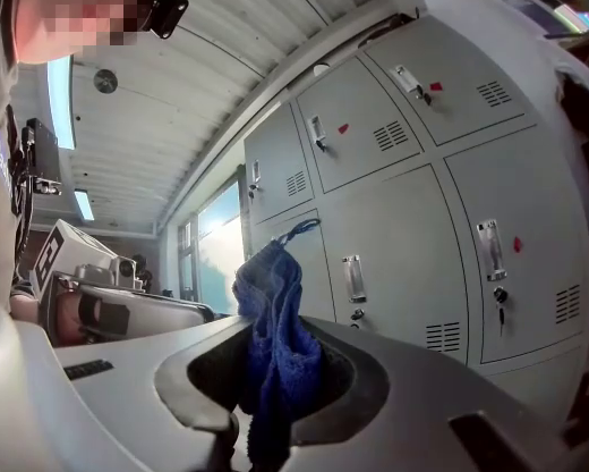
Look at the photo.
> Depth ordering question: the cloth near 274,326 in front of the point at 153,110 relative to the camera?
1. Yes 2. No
1
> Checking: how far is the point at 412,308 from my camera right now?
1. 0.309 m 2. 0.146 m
1
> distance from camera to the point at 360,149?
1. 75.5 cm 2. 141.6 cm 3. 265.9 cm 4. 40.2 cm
4
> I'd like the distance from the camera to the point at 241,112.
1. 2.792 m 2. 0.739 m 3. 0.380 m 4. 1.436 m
4
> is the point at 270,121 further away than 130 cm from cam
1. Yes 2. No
2
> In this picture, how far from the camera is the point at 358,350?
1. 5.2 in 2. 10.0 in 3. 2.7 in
3
